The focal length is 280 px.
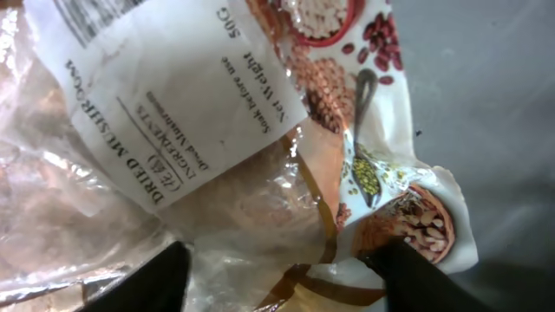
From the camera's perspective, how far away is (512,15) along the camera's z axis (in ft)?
0.26

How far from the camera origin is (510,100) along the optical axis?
8.5 centimetres

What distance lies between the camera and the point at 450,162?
0.297 feet

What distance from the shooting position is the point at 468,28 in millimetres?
81

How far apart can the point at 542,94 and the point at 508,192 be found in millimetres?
32

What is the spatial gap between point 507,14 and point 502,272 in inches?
3.28

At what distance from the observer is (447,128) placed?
3.47 inches

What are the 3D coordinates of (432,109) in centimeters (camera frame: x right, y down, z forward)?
(4.8, -1.5, 8.7)

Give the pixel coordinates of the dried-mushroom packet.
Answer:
(199, 113)

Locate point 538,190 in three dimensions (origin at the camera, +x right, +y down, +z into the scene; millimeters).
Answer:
(84, 11, 90)

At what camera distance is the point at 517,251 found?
9.4 centimetres

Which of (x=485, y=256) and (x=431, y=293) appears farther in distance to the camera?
(x=485, y=256)

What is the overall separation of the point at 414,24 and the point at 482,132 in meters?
0.04

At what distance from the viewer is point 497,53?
8.2 cm

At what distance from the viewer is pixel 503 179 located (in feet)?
0.30

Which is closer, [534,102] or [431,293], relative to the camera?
[431,293]

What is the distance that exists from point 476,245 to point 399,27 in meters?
0.08
